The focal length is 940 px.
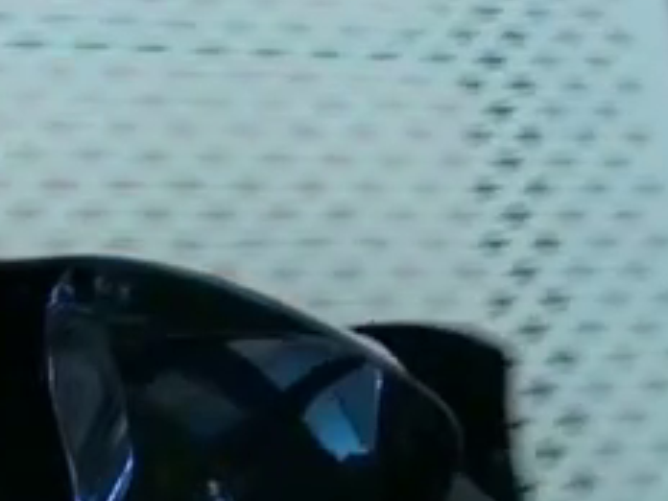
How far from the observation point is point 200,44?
10.02 inches

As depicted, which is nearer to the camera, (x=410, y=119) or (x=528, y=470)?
(x=528, y=470)

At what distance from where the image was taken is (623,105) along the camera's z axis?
275 millimetres

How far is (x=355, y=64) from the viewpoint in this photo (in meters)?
0.262

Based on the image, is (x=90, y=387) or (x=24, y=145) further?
(x=24, y=145)

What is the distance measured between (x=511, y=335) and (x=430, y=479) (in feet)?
0.496

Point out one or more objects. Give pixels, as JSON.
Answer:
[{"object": "wavy-edged plate", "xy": [53, 482]}]

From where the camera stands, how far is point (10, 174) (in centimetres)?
23.0

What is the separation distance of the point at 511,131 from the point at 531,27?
3.5 centimetres

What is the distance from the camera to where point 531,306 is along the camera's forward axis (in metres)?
0.247

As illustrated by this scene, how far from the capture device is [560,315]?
0.247 meters

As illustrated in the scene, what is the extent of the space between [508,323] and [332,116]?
7.2 cm

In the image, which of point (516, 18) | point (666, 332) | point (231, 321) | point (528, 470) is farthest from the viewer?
point (516, 18)

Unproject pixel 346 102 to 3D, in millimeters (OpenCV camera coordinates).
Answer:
(3, -40, 257)

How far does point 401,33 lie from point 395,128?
30mm

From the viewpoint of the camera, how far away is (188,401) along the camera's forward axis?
12.0 centimetres

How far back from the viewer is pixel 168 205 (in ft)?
0.773

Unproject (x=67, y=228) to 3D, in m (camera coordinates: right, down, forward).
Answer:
(-0.066, -0.005, 0.228)
